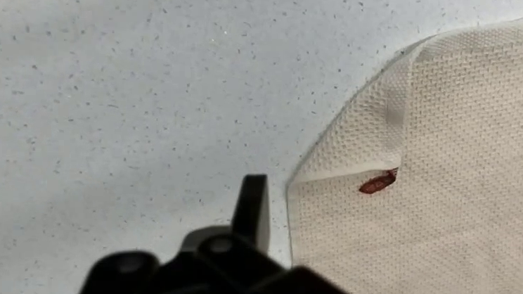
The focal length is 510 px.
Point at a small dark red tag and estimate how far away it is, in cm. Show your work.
Pixel: (377, 181)
Edges: (360, 192), (397, 173)
Span in pixels = √((397 − 360)² + (192 − 173)²) = 42 px
True span ≈ 3.4 cm
Distance = focal length × true span ÷ span in pixels = 510 × 3.4 ÷ 42 = 41.3 cm
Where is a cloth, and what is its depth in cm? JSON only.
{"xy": [474, 133], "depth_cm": 43.7}
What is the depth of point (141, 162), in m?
0.39
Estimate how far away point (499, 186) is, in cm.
46.6
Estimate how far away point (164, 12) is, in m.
0.34
